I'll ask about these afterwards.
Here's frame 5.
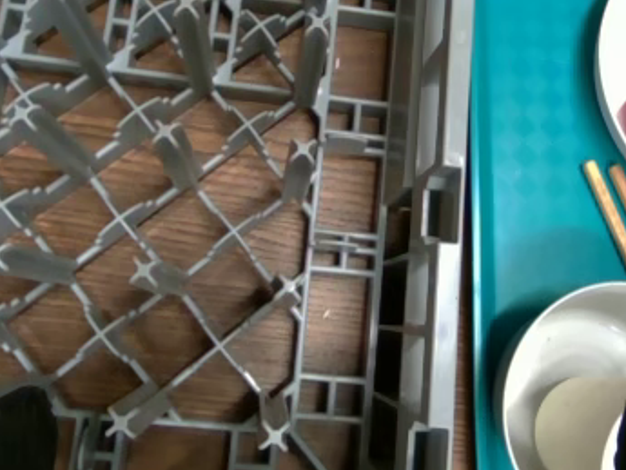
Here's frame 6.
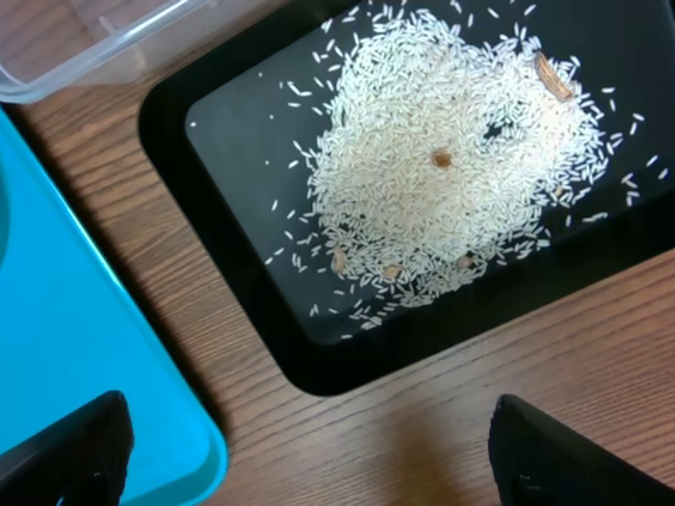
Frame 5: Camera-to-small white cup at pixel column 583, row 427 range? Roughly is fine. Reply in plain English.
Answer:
Depth: 25 cm.
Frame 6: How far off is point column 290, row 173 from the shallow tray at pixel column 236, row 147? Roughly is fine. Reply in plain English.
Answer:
3 cm or so.
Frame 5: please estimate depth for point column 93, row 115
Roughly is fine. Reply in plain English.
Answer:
About 31 cm.
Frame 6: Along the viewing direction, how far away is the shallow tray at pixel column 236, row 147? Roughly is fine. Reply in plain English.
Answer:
Around 25 cm.
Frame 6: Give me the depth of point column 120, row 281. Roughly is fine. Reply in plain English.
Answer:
It's roughly 26 cm from the lens.
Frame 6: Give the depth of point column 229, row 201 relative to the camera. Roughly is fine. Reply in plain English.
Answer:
About 26 cm from the camera.
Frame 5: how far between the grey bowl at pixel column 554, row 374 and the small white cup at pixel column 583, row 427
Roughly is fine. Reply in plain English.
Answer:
Close to 6 cm.
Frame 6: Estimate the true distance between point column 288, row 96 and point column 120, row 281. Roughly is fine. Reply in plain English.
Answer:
Around 15 cm, point to point.
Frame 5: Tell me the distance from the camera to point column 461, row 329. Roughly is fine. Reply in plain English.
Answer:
31 cm, roughly.
